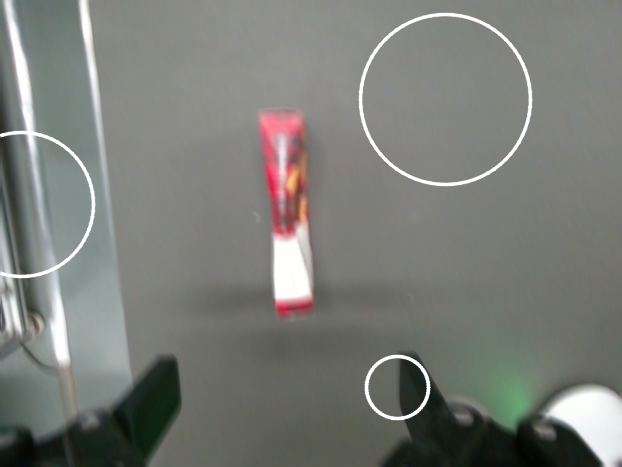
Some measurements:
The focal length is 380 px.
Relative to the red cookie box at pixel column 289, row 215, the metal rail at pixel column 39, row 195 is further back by 806 mm.
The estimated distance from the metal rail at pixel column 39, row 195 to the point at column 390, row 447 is 1248 mm.
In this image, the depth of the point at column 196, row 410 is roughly 548 mm.
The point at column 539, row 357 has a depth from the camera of 558 mm.
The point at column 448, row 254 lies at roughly 514 mm from the camera.
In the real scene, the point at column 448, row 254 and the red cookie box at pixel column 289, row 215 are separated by 252 mm, point to point.
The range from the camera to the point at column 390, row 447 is 581 mm.
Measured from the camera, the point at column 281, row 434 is 565 mm away.
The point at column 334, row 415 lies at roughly 563 mm from the camera.
